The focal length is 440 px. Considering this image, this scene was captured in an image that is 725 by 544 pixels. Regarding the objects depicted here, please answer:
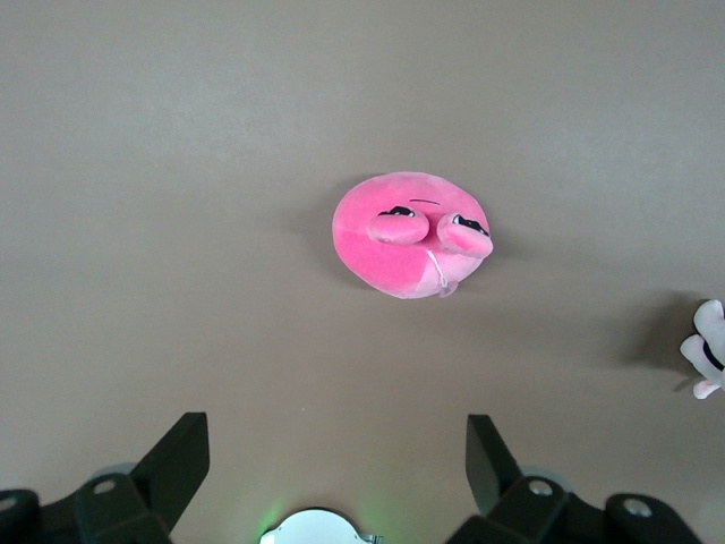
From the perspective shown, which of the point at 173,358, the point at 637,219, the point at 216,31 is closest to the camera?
the point at 216,31

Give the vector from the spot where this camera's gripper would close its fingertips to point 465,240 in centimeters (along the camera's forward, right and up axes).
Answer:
(25.9, 10.6, 9.7)

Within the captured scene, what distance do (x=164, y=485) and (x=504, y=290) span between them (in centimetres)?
54.8

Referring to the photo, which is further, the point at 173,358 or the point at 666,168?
the point at 173,358

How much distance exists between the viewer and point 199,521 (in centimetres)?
71.3

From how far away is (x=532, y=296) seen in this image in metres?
0.608

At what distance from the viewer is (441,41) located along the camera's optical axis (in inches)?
21.13

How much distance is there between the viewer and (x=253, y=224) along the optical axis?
1.955 ft

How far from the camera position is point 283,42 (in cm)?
54.1

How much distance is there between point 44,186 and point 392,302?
500 mm

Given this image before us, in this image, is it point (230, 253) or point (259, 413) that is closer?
point (230, 253)

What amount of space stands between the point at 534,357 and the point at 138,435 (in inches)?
24.07

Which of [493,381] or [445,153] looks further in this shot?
[493,381]

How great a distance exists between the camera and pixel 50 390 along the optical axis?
66.5 cm

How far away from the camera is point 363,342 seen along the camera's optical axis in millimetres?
631

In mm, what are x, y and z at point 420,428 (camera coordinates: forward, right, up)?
(660, 83, -229)

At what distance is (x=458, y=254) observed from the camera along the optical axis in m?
0.476

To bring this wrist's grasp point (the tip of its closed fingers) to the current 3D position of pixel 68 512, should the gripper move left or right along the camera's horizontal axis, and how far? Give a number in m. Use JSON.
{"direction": "left", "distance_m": 0.060}

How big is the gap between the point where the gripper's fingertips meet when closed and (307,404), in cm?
51.4

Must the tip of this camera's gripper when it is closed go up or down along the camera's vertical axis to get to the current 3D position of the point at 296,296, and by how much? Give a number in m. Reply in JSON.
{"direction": "up", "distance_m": 0.035}

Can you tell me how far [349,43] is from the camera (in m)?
0.540

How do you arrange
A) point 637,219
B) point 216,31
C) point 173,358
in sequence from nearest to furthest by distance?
point 216,31
point 637,219
point 173,358

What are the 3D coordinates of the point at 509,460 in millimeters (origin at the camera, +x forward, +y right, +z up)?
(119, 39, -50)

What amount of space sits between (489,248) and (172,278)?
1.433ft

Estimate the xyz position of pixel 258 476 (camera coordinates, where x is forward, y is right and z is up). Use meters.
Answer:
(0.689, -0.169, -0.315)

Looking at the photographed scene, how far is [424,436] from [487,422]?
0.559 metres

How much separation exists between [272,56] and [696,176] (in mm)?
565
